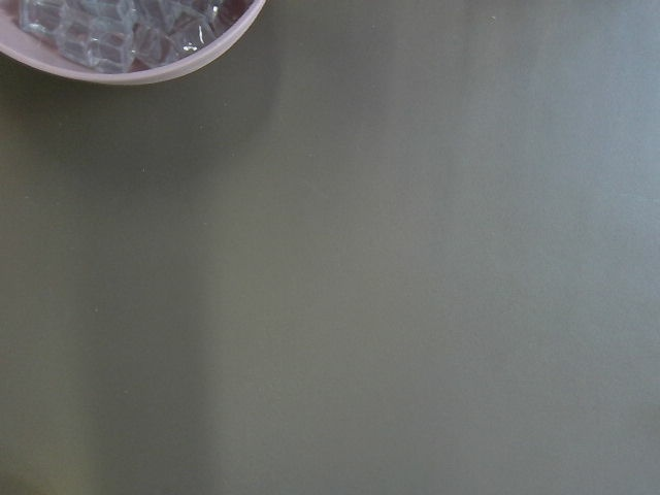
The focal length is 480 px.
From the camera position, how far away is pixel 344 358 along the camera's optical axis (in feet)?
1.193

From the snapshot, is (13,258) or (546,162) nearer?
(13,258)

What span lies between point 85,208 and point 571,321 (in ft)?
1.239

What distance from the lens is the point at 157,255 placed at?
345 millimetres

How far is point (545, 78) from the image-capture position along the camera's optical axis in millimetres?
361

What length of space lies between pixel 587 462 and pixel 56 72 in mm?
463

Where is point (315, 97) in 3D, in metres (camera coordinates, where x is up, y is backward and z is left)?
(0.108, -0.347, 0.012)

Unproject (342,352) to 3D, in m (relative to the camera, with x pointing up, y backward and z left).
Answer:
(-0.081, -0.363, -0.009)

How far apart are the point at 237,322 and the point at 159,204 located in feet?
0.337

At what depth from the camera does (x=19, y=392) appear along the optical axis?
0.343 m

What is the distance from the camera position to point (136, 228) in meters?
0.343

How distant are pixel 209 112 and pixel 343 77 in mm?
100

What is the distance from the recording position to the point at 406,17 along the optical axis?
34.9cm

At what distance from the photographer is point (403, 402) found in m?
0.371

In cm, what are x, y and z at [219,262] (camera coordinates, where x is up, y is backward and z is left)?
(-1.2, -35.0, 8.2)

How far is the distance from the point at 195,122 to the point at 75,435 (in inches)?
9.67

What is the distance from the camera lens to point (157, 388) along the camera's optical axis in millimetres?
352

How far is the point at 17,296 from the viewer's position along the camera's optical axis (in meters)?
0.338

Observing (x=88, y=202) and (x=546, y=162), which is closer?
(x=88, y=202)

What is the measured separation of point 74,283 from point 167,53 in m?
0.175
